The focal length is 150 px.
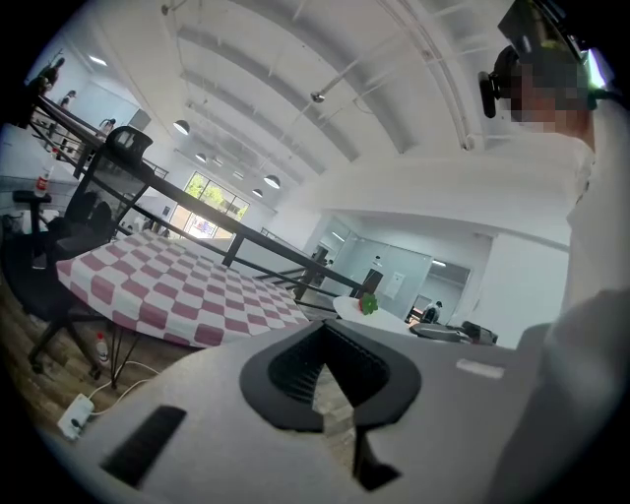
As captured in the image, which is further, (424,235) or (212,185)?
(212,185)

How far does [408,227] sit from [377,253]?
1.280m

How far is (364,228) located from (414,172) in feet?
11.015

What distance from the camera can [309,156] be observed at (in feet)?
15.562

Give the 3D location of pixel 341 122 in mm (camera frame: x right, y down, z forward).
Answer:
(550, -3089, 2901)

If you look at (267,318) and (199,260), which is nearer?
(267,318)

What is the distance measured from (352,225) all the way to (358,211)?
2321 millimetres

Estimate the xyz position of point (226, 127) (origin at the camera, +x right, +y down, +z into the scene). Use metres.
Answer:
(-3.378, -4.604, 4.070)

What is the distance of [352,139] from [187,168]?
7.510 metres

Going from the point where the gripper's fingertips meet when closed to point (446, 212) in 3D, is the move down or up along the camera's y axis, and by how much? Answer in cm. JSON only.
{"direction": "up", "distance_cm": 57.6}

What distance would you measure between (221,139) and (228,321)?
7.813 m

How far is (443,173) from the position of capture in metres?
1.785

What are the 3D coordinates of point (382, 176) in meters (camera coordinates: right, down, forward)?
(1.344, -1.563, 2.792)

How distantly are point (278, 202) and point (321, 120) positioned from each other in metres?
4.975

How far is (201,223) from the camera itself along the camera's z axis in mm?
6096

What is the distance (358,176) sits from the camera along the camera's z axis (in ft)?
11.207

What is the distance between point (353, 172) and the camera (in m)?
3.652

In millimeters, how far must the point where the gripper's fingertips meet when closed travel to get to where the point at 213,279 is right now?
832

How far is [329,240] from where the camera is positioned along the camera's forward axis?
5.376m

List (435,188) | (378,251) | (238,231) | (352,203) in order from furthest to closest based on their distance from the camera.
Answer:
(378,251) > (352,203) > (435,188) > (238,231)

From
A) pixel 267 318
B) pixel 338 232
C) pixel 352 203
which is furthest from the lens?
pixel 338 232

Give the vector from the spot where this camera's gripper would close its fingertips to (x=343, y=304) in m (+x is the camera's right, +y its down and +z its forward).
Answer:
(0.040, 0.049, 0.164)

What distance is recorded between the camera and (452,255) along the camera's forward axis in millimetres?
3017

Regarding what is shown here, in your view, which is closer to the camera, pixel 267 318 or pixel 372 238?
pixel 267 318

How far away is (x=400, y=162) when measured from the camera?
2.567 metres

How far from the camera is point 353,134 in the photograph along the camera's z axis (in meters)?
3.088

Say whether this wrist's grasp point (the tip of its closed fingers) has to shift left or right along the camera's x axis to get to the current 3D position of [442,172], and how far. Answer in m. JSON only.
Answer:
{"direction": "right", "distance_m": 1.973}
